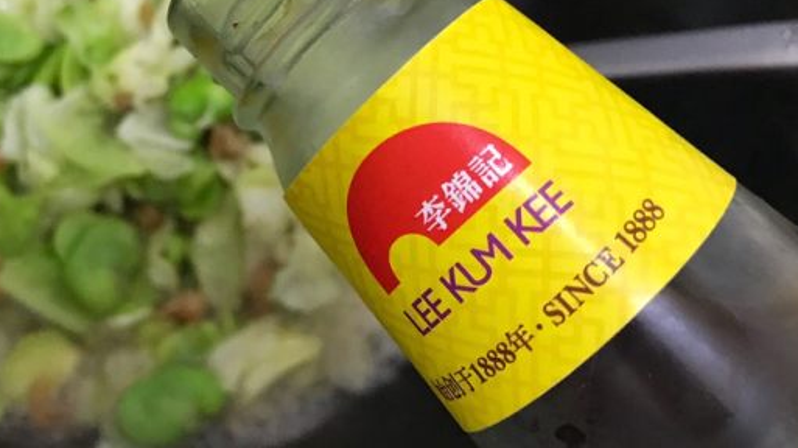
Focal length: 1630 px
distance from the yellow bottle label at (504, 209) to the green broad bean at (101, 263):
115 mm
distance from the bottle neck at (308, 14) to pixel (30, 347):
117 mm
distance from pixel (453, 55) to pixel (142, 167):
109 mm
